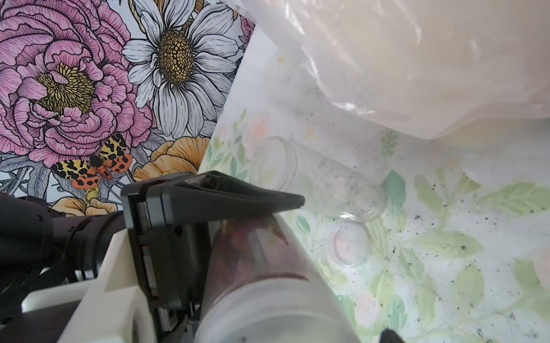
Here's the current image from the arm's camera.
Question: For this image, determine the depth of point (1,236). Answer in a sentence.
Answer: From the lens, point (1,236) is about 5.4 inches away.

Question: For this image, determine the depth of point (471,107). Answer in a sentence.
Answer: From the lens, point (471,107) is about 5.0 inches away.

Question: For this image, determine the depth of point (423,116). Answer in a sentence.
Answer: From the lens, point (423,116) is about 5.1 inches away.

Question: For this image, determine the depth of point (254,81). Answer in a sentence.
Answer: From the lens, point (254,81) is about 23.6 inches away.

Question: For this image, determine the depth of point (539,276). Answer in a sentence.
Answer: From the lens, point (539,276) is about 8.8 inches away.

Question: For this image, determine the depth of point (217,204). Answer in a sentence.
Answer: From the lens, point (217,204) is about 5.9 inches away.

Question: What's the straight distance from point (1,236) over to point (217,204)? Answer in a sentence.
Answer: The estimated distance from point (217,204) to point (1,236) is 4.3 inches.

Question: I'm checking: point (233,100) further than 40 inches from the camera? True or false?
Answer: False.

